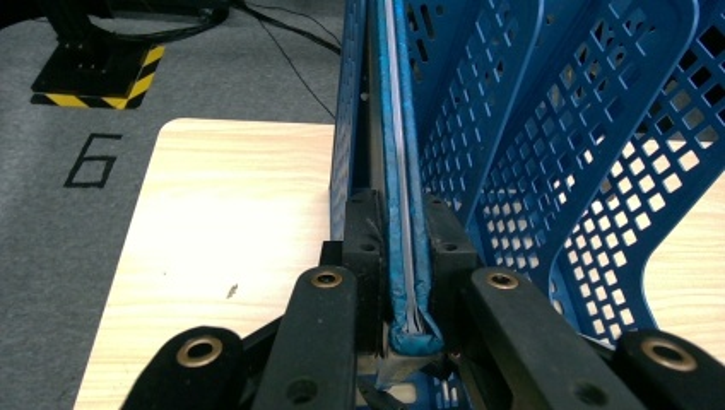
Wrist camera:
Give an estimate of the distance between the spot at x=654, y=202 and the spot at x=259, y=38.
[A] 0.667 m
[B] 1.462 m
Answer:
B
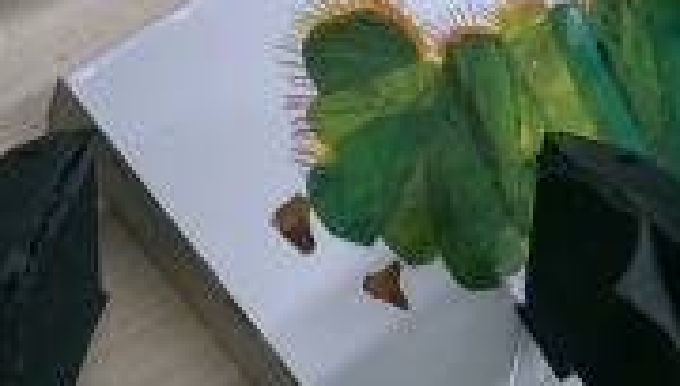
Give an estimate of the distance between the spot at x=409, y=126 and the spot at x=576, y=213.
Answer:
0.024 m.
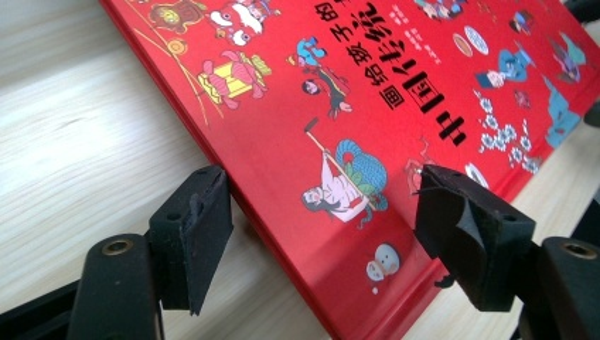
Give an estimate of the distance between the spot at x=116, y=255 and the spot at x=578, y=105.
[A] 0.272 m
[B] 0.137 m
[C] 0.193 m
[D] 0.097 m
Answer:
A
